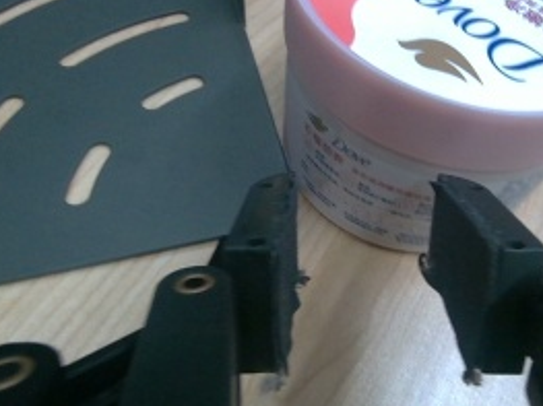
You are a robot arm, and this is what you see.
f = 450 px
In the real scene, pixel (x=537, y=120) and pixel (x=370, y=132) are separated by 0.04 metres, point to point.
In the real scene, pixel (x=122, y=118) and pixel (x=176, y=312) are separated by 0.12 metres, point to point.
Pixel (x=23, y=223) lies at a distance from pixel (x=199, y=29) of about 0.10 metres.
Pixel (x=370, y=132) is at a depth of 0.11 metres.
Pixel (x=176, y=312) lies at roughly 0.07 metres from the camera.
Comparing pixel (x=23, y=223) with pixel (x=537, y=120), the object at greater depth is pixel (x=23, y=223).
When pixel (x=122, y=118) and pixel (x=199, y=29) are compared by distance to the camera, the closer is pixel (x=122, y=118).
